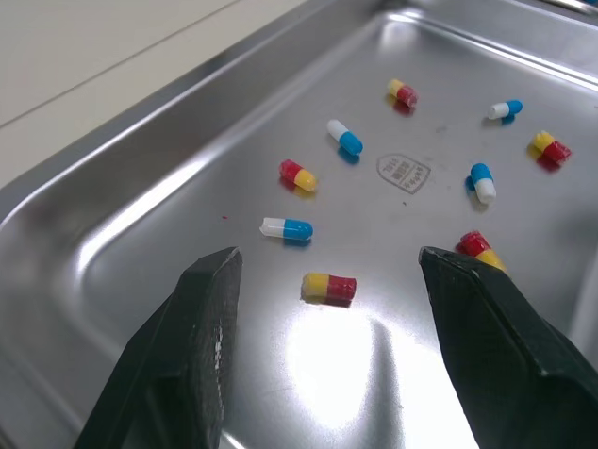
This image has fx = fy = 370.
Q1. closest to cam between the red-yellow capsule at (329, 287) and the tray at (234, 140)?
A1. The red-yellow capsule

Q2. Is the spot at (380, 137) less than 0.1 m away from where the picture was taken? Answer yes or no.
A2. No

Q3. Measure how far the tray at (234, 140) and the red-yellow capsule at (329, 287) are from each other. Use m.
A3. 0.087 m

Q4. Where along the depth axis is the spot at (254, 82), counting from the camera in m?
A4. 0.180 m

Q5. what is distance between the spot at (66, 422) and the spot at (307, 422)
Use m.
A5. 0.062 m

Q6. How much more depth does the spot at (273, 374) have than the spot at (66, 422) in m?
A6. 0.029 m

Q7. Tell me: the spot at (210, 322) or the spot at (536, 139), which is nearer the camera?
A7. The spot at (210, 322)

